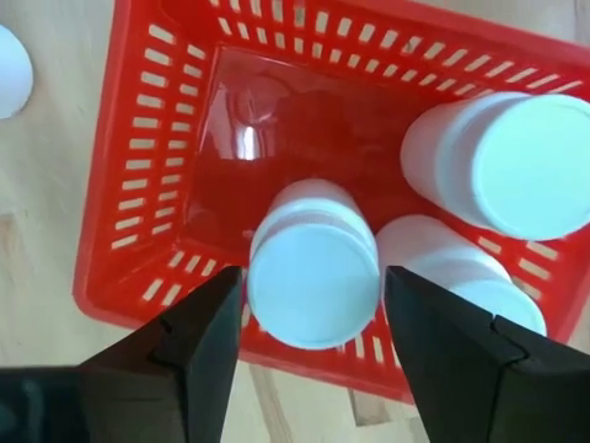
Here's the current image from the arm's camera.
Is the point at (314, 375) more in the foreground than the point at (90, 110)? yes
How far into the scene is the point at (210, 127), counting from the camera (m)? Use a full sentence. The camera sees the point at (210, 127) at a depth of 0.166 meters.
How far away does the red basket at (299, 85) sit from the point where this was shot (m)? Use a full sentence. The estimated depth of the red basket at (299, 85) from the camera is 0.162 meters.
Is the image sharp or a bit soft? The image is a bit soft.
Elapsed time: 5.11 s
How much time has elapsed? The elapsed time is 5.11 s.
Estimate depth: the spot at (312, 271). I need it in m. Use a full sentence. The camera is separated from the spot at (312, 271) by 0.105 meters.
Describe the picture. A black gripper is over a white bottle in a red plastic basket that also holds two other white bottles, on a light wooden surface.
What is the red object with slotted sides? It is a plastic basket.
